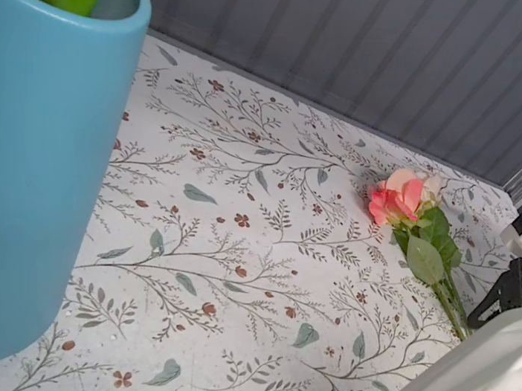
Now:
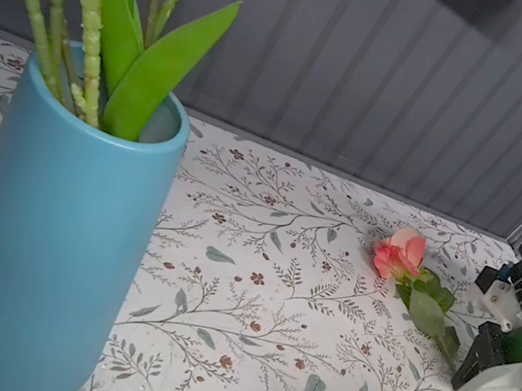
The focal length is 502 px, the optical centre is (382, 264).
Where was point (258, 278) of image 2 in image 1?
[243, 220]
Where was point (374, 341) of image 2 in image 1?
[370, 289]
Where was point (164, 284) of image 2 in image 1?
[137, 224]
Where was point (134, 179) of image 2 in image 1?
[79, 67]
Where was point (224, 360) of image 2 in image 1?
[207, 308]
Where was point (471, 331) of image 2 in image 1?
[476, 278]
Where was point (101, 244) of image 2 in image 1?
[44, 156]
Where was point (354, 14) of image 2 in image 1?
out of view
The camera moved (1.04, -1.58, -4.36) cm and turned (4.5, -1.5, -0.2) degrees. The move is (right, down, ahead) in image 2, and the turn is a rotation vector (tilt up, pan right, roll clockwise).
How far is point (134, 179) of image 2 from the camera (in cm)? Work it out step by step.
Match in image 1: (79, 67)
Lens distortion: small, but non-square pixels can throw off triangulation
Estimated depth ~ 23.7 cm
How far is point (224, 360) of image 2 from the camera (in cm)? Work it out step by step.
Match in image 1: (207, 308)
Lens distortion: small, but non-square pixels can throw off triangulation
Estimated depth ~ 44.9 cm
